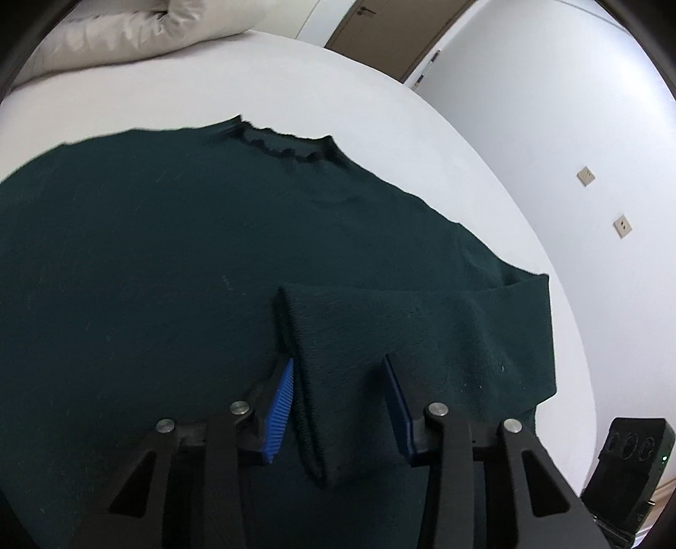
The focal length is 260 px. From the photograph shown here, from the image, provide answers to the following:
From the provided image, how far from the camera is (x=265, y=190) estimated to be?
161mm

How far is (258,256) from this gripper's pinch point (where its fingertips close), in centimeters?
7.0

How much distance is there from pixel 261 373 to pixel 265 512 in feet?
0.211

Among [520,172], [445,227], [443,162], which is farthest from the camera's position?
[520,172]

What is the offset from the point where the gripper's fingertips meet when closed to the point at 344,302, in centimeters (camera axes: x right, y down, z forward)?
(0.4, -3.1, 0.7)

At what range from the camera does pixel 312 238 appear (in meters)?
0.160

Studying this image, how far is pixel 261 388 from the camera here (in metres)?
0.087

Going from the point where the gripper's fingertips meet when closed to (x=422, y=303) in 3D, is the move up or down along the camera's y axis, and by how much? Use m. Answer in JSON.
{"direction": "up", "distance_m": 0.029}

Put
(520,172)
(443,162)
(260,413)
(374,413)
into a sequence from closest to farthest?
1. (260,413)
2. (374,413)
3. (443,162)
4. (520,172)

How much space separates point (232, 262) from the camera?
0.126 m

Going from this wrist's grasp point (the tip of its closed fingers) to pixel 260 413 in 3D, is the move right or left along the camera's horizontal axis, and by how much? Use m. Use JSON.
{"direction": "left", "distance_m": 0.024}

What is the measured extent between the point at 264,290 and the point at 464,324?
0.439 feet

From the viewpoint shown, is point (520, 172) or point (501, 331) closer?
point (501, 331)

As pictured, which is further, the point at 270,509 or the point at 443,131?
the point at 443,131

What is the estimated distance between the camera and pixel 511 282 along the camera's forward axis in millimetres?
256

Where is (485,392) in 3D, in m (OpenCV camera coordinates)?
(0.101, 0.067, 0.151)

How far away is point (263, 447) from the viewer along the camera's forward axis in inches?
2.50

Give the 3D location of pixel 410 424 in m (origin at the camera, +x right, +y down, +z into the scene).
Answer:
(0.022, 0.040, 0.071)

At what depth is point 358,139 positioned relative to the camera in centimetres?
29.0

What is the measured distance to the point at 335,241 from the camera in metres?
0.167

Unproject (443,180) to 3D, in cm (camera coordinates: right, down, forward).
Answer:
(15.9, -17.2, 35.0)

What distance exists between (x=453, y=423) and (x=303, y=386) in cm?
6.7

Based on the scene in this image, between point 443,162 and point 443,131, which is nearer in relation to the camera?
point 443,162

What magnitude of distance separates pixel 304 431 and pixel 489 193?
0.551m

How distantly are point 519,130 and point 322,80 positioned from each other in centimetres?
154.3

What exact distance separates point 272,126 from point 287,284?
0.643 feet

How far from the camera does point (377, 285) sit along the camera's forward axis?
0.168 m
